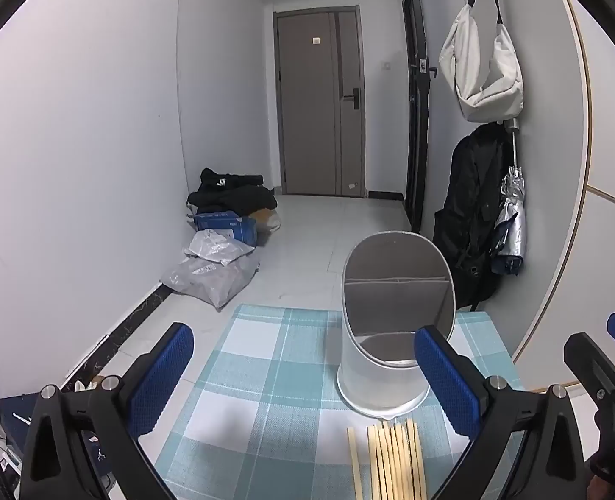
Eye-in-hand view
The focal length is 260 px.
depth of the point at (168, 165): 109.9 centimetres
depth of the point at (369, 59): 192.4 centimetres
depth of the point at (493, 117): 38.6 centimetres
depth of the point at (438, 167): 106.9 centimetres
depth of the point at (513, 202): 41.1 centimetres
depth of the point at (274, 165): 257.3 centimetres
